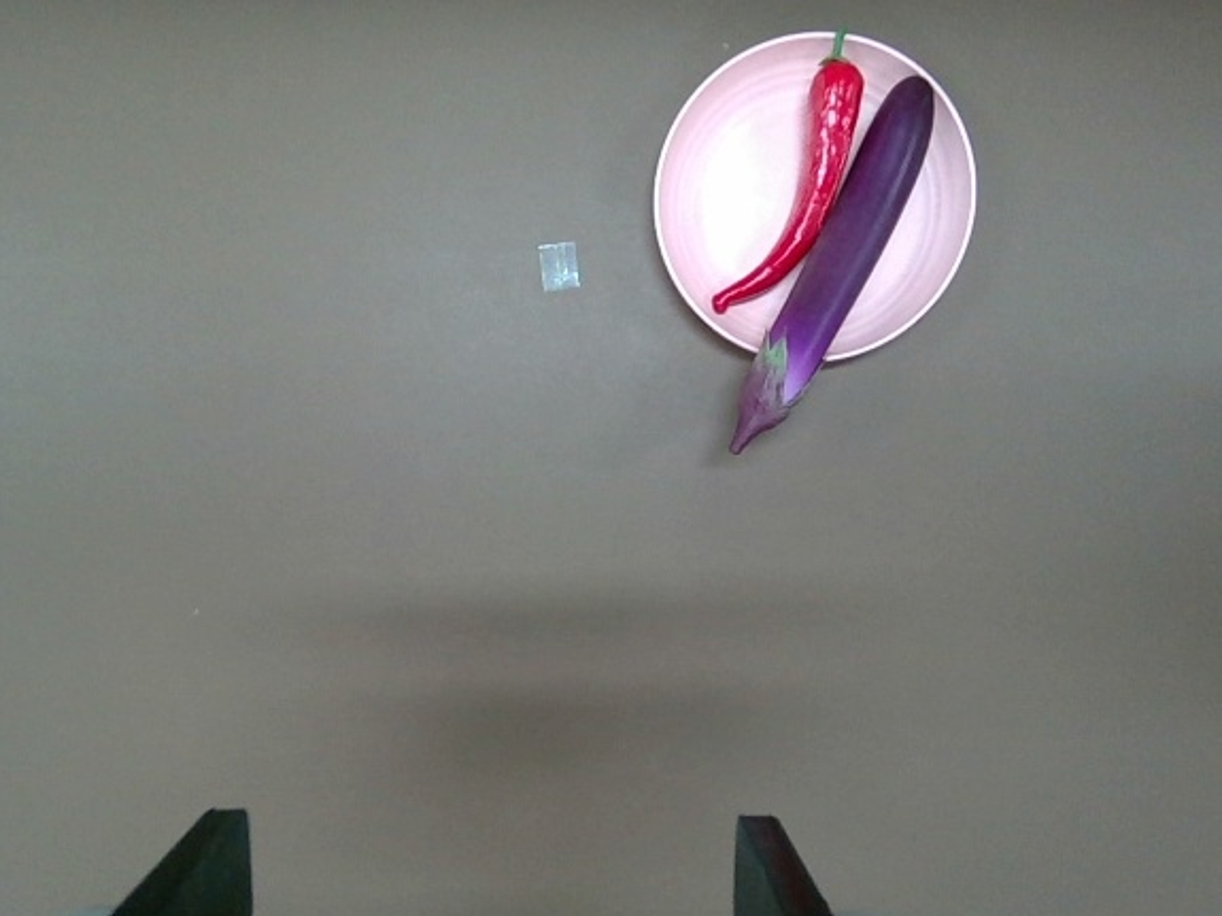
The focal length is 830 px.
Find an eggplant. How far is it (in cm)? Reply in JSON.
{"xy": [836, 266], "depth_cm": 49.2}
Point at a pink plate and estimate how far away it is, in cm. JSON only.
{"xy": [734, 154], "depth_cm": 52.3}
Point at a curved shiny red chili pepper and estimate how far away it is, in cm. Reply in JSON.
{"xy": [836, 86], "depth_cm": 49.5}
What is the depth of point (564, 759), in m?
0.583
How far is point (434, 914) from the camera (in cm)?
60.3
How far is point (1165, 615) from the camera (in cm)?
54.7
